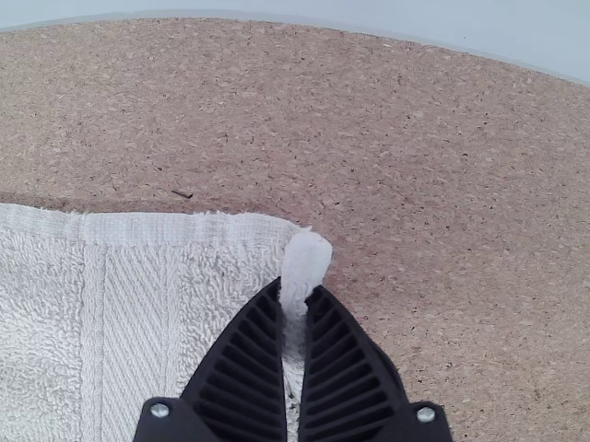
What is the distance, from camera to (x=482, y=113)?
0.430 ft

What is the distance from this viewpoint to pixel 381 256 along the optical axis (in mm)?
126

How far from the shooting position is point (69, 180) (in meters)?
0.128

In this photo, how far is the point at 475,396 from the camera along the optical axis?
0.401ft

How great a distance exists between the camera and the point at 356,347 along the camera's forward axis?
11.1 centimetres

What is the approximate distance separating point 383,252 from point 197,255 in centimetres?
4.7

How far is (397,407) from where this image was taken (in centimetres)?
9.4

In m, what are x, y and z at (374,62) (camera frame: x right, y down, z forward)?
(0.020, -0.047, 0.132)

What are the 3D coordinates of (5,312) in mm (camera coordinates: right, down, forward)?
(-87, 24, 123)

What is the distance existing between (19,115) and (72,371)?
7.9cm

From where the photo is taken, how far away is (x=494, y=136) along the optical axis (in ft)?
0.428

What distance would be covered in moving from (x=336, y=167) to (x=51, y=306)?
0.086 meters

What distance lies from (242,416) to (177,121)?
7.8cm

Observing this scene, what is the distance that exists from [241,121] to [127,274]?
50 mm

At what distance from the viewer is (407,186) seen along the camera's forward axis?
0.128 meters

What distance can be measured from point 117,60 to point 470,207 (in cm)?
10.8

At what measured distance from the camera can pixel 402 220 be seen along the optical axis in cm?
12.7

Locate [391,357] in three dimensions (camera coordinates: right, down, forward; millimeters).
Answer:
(23, 32, 124)
